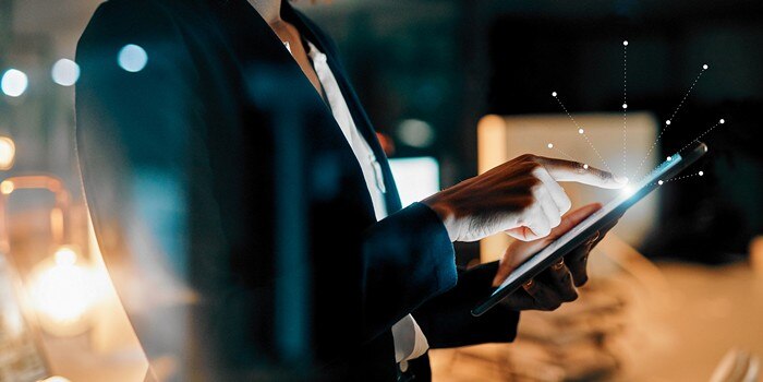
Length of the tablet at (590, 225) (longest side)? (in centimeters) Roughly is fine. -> I'd put the tablet at (590, 225) at 24 cm.
